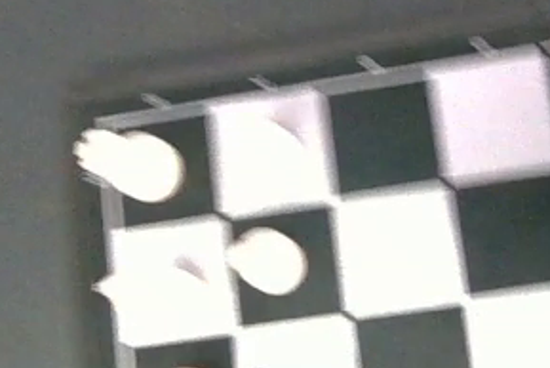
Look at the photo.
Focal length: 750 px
How much is the width of the white pawn at (136, 163)? (in cm) No need to be exact. Just the number. 2
How far is the white pawn at (136, 163) from where the picture was taken? (in cm) No need to be exact. Just the number. 21
